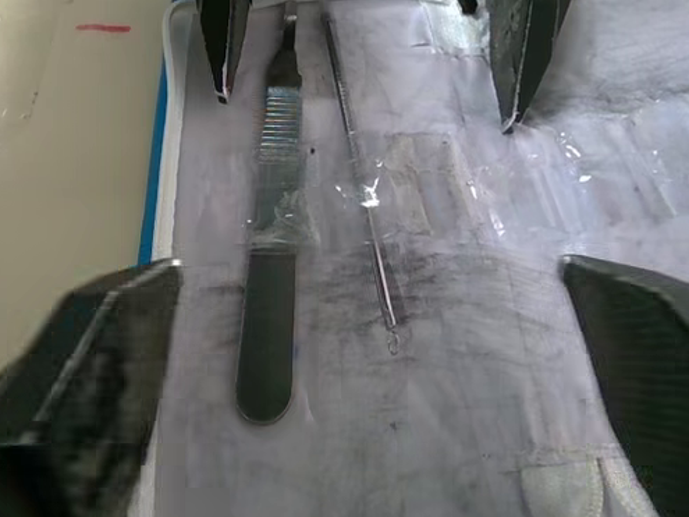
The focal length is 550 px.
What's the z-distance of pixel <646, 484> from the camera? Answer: Approximately 7.9 cm.
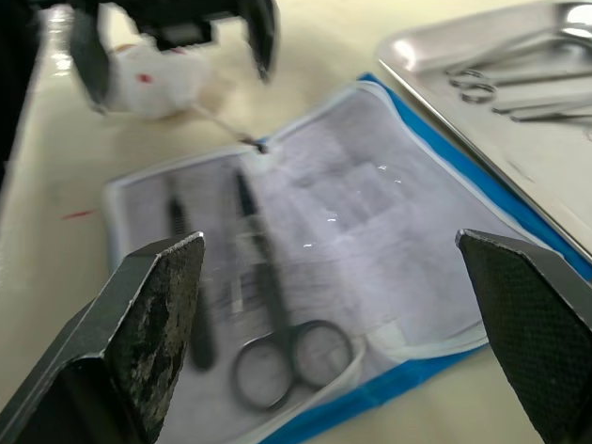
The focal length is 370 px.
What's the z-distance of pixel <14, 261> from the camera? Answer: Approximately 19.4 cm.
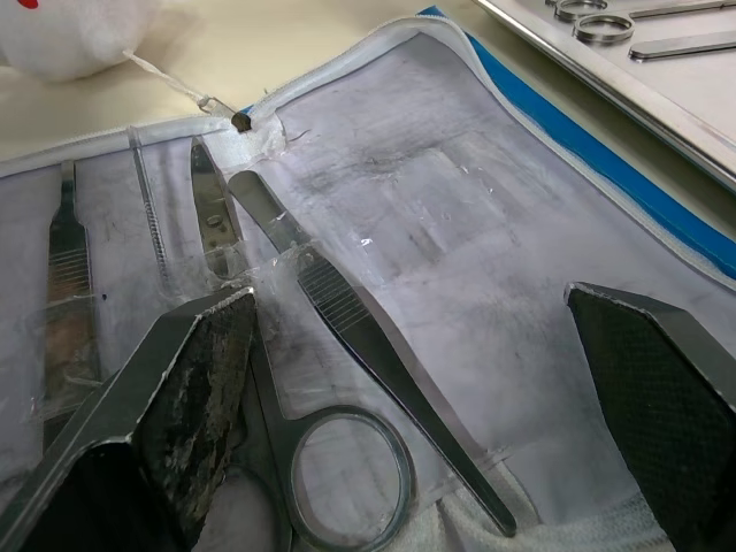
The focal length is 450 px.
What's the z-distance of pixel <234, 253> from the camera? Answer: Approximately 12.2 cm.
